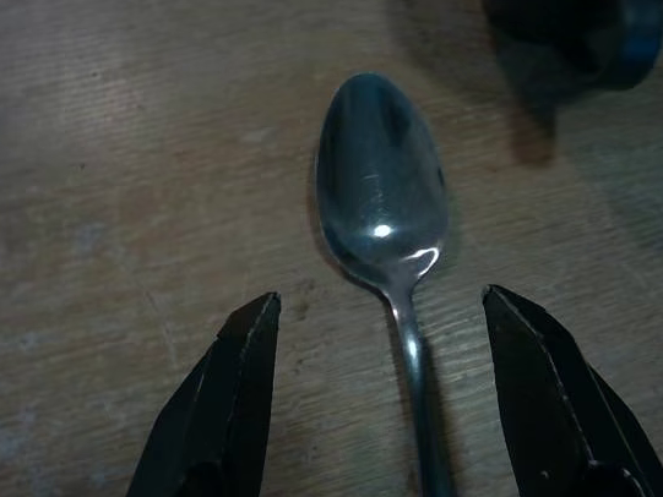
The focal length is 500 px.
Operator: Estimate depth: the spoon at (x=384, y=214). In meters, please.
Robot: 0.140 m
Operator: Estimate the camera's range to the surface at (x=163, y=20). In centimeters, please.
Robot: 18.8 cm
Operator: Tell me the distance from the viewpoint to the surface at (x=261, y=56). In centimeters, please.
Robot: 18.1 cm
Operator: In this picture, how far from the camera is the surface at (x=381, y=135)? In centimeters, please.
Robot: 14.6 cm
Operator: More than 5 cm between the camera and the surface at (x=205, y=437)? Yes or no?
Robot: yes
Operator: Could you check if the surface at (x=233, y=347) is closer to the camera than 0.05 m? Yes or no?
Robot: no
